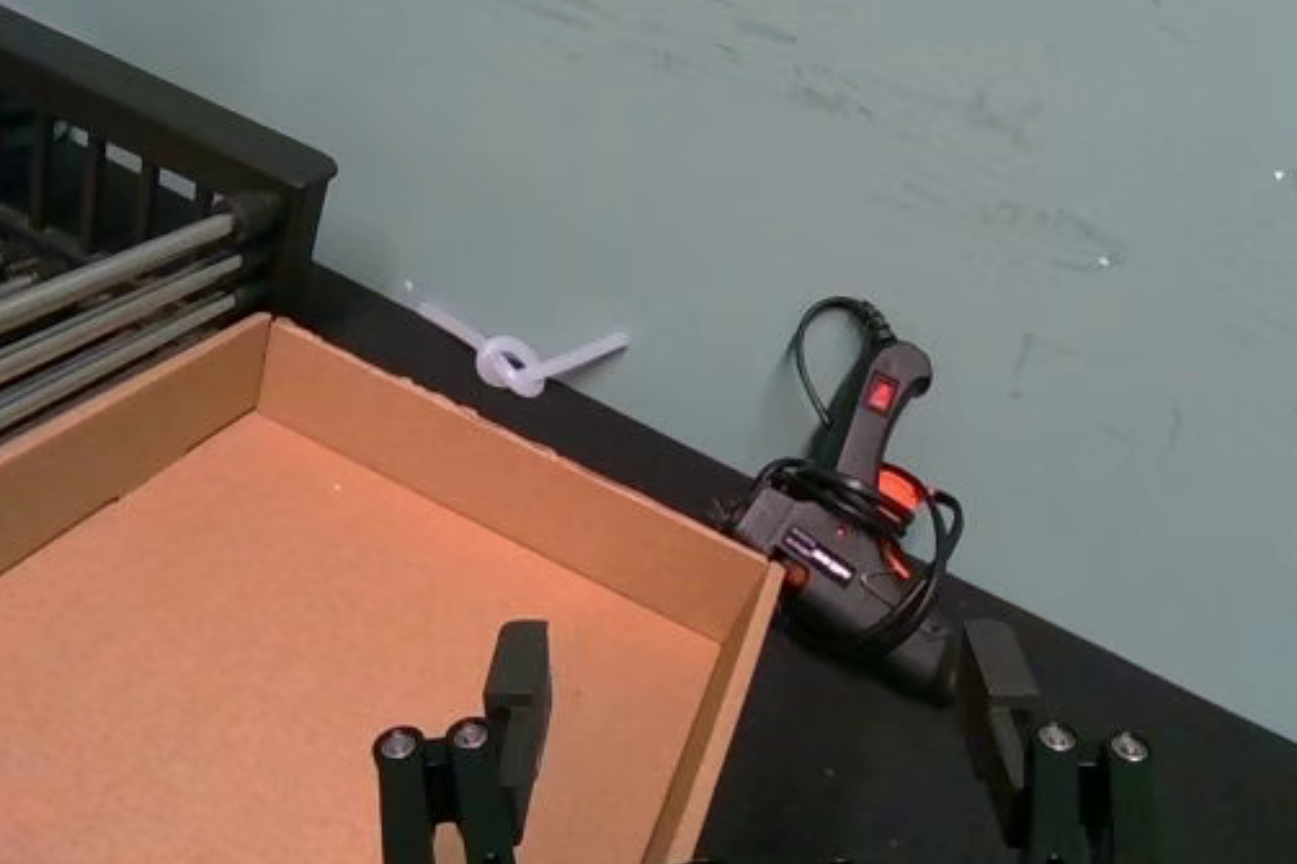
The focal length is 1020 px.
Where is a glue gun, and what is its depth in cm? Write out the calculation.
Location: (862, 530)
Edges: (841, 656), (850, 298)
Span in the image = sqrt((850 - 841)^2 + (656 - 298)^2) = 358 px
True span ≈ 13.5 cm
Distance from the camera = focal length * true span / span in the image = 1020 * 13.5 / 358 = 38.5 cm
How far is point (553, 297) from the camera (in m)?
0.44
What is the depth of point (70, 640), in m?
0.27
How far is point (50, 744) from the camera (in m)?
0.24
